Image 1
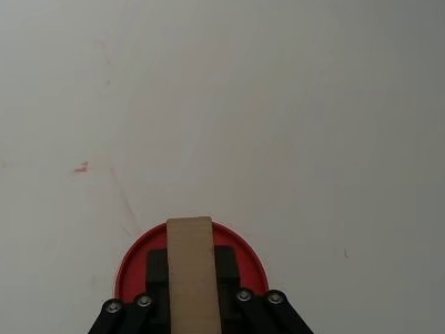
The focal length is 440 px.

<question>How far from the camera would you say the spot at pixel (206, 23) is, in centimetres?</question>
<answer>28.6</answer>
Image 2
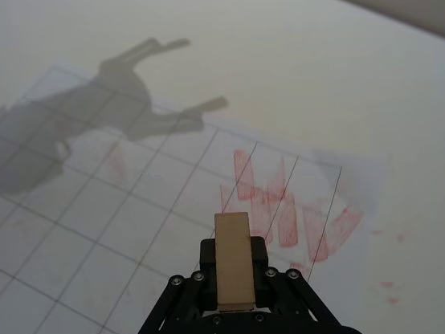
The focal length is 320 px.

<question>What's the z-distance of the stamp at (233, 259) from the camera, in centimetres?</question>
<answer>15.4</answer>
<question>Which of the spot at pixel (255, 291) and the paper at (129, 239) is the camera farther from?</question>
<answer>paper at (129, 239)</answer>
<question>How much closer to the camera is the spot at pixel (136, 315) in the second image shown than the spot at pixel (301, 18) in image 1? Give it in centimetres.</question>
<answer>11.3</answer>
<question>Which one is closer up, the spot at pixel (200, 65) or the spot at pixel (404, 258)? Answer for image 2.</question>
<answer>spot at pixel (404, 258)</answer>
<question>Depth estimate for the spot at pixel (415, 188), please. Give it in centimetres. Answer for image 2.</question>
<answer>23.1</answer>
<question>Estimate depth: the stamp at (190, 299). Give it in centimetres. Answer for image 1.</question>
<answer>15.2</answer>
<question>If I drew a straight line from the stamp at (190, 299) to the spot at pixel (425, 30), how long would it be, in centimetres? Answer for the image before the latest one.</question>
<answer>26.3</answer>
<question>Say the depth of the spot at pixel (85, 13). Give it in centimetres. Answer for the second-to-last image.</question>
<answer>27.5</answer>
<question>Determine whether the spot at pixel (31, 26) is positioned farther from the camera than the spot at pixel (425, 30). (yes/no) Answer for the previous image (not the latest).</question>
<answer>No.</answer>
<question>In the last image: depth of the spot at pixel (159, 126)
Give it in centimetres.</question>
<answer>26.4</answer>
